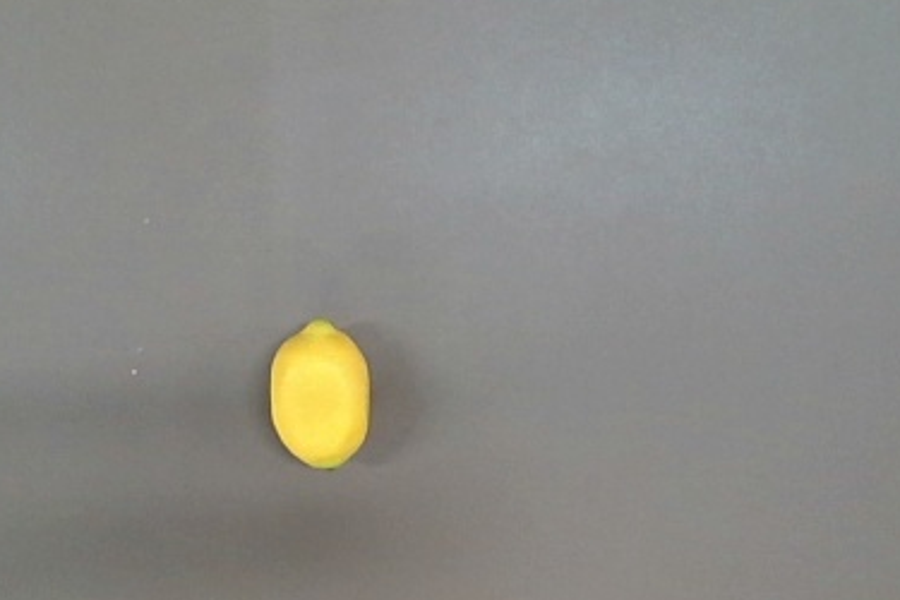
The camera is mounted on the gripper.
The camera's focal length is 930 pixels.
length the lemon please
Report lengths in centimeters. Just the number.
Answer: 9.0
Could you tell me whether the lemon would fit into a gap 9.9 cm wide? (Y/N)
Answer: Y
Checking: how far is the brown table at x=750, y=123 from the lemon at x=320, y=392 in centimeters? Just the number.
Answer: 31.1
